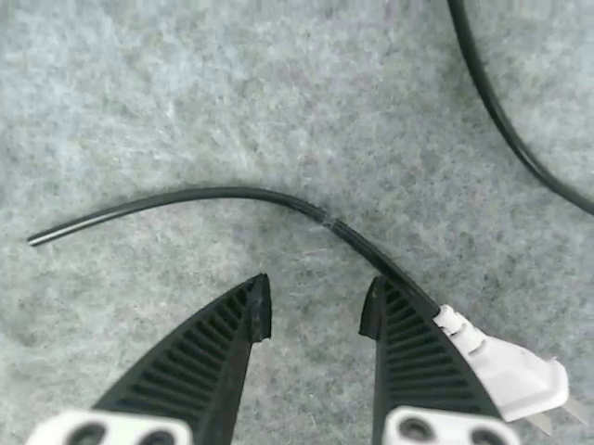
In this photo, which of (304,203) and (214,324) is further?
(304,203)

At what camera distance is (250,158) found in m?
0.125

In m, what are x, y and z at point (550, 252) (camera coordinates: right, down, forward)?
(0.078, 0.010, 0.135)

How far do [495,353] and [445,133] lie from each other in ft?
0.221

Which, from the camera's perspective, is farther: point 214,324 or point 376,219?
point 376,219

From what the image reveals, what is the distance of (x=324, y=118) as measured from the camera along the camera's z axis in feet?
0.409

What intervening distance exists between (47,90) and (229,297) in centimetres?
7.9

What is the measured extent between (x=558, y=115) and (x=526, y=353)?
0.240ft

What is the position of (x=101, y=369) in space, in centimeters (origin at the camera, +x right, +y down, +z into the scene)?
(-6.3, 4.5, 12.9)

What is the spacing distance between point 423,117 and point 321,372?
0.281ft

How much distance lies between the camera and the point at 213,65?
0.121 metres

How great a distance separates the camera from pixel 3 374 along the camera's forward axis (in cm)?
12.7

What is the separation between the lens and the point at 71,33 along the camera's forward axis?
118 mm

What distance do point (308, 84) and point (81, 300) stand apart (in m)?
0.094

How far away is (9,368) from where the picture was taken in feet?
0.417

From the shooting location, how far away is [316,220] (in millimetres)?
126

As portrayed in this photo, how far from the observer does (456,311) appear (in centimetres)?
13.5

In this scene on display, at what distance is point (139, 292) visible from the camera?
0.127 m

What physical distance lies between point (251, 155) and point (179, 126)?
22 mm

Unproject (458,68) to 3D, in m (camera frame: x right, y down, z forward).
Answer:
(0.046, -0.046, 0.126)
